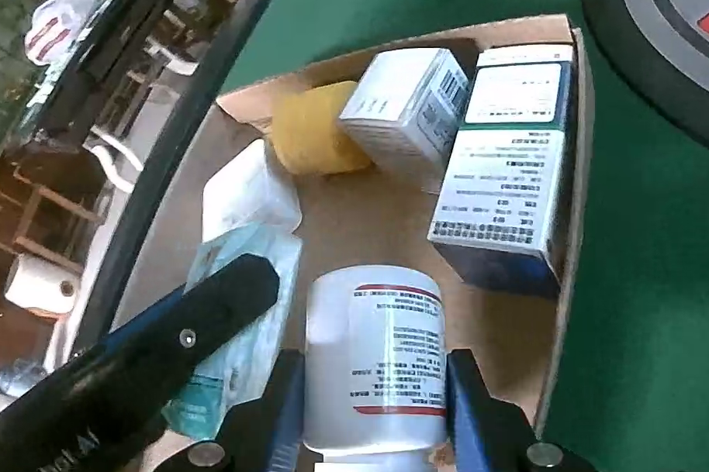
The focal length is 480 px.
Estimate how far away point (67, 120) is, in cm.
122.5
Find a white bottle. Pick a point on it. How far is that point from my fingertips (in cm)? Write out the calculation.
Where the fingertips would meet: at (374, 379), depth: about 12.9 cm
White bottle: at (377, 416), depth: about 10.4 cm
Forward = object depth - fingertip depth = 10.4 - 12.9 = -2.5 cm
Right of the fingertips: about 0.0 cm
Down from the fingertips: about 0.2 cm
Total distance = sqrt(forward^2 + right^2 + down^2) = sqrt((-2.5)^2 + 0.0^2 + 0.2^2) = 2.5 cm
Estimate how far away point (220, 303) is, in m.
0.138
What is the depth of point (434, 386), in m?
0.111
